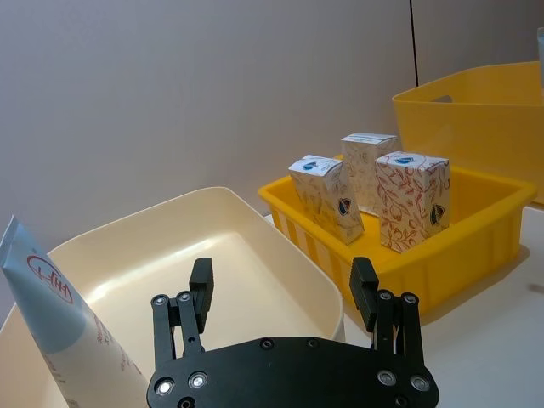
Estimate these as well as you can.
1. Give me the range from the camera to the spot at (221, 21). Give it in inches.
Depth: 16.7 inches.
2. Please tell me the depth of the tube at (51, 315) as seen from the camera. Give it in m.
About 0.178 meters.
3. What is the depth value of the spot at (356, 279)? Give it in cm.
Looks like 17.1 centimeters.
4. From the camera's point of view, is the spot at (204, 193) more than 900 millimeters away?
no
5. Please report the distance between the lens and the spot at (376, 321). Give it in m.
Maybe 0.148 meters.
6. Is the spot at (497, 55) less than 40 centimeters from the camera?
no
